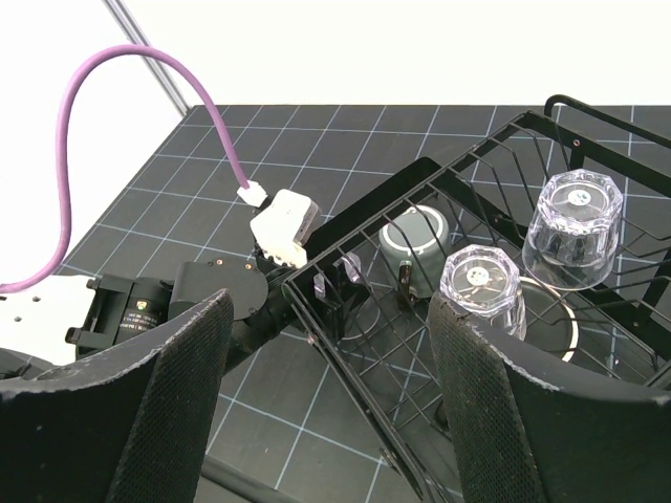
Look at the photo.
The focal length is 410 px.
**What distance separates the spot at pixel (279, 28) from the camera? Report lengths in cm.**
80.0 cm.

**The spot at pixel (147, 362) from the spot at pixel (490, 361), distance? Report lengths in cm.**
7.4 cm.

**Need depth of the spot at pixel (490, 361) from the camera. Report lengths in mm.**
92 mm.

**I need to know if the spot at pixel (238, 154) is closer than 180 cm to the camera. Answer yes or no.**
Yes.

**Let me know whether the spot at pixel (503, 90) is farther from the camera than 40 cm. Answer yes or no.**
Yes.

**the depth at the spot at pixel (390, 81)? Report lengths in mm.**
799 mm.

